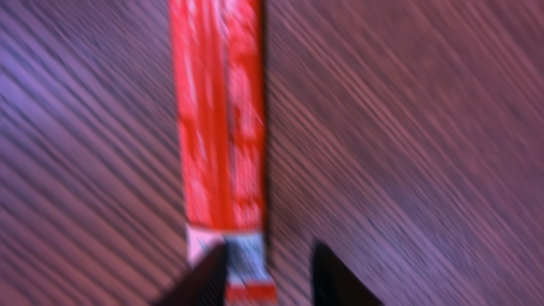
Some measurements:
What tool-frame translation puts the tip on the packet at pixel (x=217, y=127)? left: 1.7 cm, then up: 4.1 cm, then forward: 1.3 cm
